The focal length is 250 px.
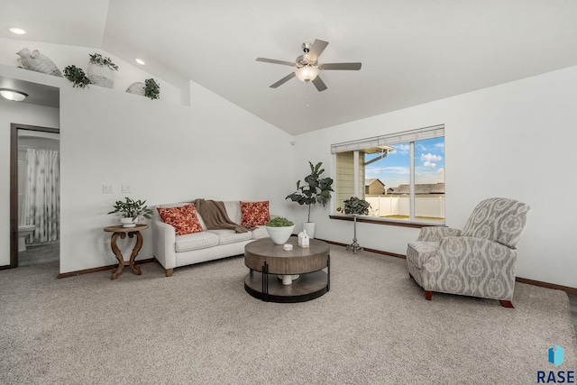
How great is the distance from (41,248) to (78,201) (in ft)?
7.86

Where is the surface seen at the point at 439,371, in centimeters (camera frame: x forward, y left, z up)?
(160, -96, -114)

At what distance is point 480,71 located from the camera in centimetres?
317

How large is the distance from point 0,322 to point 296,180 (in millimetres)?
5159

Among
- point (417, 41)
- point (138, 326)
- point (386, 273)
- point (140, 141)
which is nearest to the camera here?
point (138, 326)

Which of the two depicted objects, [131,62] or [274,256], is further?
[131,62]

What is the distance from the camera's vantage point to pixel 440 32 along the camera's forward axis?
107 inches

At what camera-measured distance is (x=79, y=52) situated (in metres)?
3.99

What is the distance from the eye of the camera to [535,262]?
310cm

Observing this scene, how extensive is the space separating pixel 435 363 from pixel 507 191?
269 cm

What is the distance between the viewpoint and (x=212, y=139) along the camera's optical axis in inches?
197

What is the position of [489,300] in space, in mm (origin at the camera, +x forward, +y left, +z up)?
(2633, -2095, -1130)

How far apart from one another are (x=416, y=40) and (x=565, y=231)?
2.80 m

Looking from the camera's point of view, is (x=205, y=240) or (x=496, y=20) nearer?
(x=496, y=20)

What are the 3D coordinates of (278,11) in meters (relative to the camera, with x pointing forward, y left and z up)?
(2.82, 0.12, 2.03)

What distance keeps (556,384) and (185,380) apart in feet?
7.38

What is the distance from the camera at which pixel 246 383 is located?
152 cm

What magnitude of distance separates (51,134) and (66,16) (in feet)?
7.65

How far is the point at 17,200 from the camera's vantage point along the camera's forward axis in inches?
148

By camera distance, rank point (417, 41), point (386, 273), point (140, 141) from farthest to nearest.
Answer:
1. point (140, 141)
2. point (386, 273)
3. point (417, 41)

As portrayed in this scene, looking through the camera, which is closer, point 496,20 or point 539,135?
point 496,20

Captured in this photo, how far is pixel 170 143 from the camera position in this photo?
4.47 metres

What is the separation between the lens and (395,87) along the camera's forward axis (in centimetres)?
382
